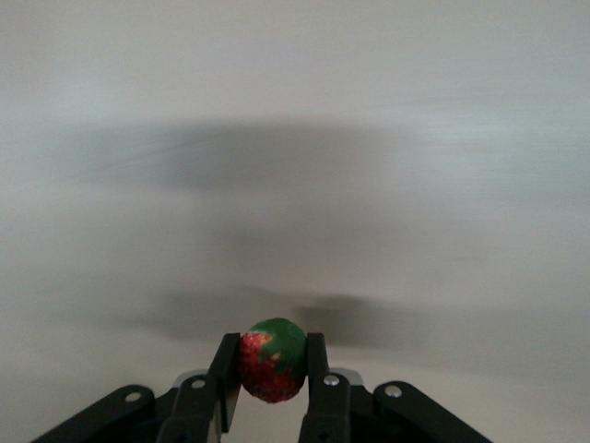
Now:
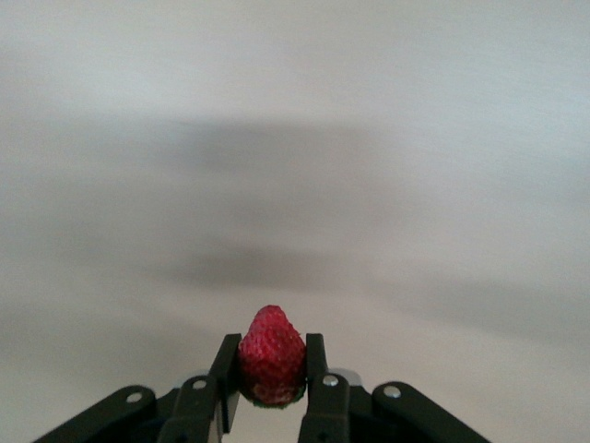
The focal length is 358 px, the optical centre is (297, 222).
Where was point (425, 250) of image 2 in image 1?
hidden
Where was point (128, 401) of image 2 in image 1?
on the gripper
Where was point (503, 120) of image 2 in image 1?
[284, 284]
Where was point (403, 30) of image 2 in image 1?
[165, 191]
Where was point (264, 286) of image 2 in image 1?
out of view
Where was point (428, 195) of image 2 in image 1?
hidden
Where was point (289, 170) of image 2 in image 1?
[76, 331]
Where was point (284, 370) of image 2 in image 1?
moved
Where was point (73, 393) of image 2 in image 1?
out of view
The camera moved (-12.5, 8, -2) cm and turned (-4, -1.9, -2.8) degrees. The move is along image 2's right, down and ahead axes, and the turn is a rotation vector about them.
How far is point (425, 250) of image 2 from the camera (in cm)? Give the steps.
Match in image 1: hidden, so can't triangulate
Depth ≈ 24.1 cm
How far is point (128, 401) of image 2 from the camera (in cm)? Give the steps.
Match in image 1: it moves with the camera, so can't triangulate
Depth ≈ 10.6 cm
